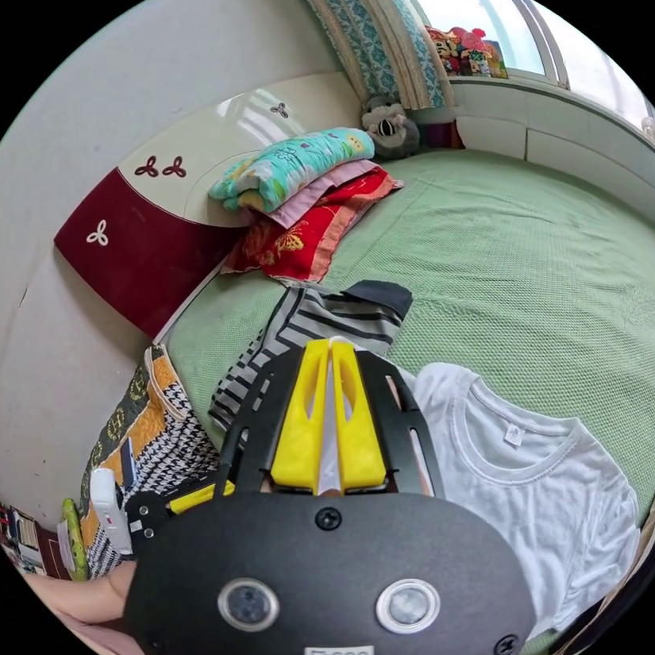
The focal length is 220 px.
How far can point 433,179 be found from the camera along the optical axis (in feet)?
2.555

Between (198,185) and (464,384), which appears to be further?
(198,185)

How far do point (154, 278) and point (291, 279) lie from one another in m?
0.536

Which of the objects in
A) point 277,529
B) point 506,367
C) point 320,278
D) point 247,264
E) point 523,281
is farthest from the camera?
point 247,264

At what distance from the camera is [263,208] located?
0.617 meters

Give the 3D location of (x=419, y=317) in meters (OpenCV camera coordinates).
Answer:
(0.182, -0.021, 0.420)

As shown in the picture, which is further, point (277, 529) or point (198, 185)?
point (198, 185)

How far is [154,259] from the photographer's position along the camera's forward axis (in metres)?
0.658

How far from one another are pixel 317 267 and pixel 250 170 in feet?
1.188

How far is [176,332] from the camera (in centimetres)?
74.7

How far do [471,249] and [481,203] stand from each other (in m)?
0.290

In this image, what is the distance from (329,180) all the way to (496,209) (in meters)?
0.561

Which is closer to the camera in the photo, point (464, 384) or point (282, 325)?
point (464, 384)

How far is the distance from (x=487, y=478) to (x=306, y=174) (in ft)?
2.734

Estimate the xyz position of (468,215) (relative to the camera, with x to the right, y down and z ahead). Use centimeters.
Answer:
(42.9, -35.9, 56.7)

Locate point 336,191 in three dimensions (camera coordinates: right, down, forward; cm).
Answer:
(2.6, -46.8, 69.6)

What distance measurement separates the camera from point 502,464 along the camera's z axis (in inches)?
8.70

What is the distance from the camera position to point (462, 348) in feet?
1.152

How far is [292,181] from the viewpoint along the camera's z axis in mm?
583

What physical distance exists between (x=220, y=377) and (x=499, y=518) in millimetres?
651

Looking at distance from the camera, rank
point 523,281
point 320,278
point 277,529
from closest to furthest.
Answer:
point 277,529, point 523,281, point 320,278

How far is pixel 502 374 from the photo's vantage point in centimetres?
29.6

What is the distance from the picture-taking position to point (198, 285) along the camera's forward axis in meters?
0.804
